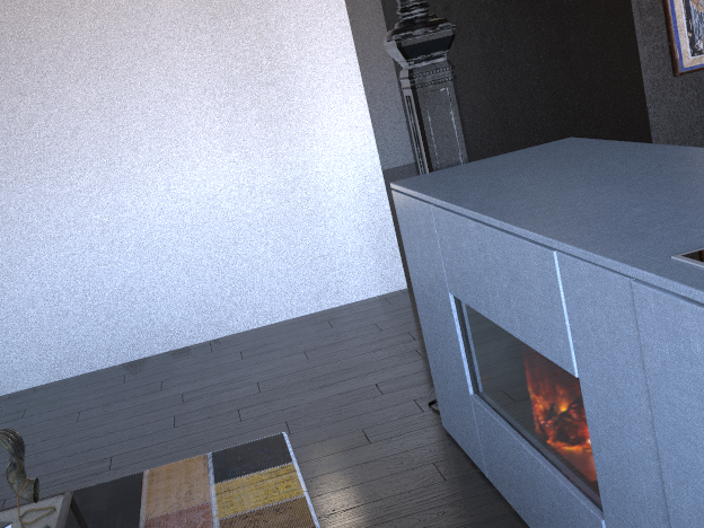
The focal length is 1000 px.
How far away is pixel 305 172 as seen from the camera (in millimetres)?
5223

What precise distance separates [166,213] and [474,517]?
2.94m

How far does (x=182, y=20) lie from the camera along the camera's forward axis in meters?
5.00

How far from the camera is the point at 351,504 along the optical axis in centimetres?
289

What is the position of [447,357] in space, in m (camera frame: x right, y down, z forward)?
(0.28, 0.28, 2.95)

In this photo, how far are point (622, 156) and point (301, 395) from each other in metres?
1.86

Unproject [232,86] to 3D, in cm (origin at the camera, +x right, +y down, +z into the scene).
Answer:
(-60, -89, 509)

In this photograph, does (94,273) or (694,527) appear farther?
(94,273)

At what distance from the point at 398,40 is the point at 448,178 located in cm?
58

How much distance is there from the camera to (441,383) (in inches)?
123

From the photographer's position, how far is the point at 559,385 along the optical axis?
2040 millimetres

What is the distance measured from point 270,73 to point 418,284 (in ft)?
7.67

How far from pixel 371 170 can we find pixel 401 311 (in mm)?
812

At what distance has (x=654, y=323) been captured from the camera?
1.46m

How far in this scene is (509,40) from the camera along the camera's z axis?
7.36 m

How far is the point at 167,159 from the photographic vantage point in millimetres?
5088

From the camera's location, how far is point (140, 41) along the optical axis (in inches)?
196

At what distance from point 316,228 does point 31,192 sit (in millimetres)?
1448

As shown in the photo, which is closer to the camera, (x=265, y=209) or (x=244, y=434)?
(x=244, y=434)

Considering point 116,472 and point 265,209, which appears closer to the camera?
point 116,472

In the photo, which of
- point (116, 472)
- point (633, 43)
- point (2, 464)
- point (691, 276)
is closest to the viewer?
point (691, 276)

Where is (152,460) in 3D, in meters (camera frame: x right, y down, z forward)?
(-0.73, 0.72, 3.64)

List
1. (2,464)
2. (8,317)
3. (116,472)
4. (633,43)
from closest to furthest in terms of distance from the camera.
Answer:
1. (116,472)
2. (2,464)
3. (8,317)
4. (633,43)
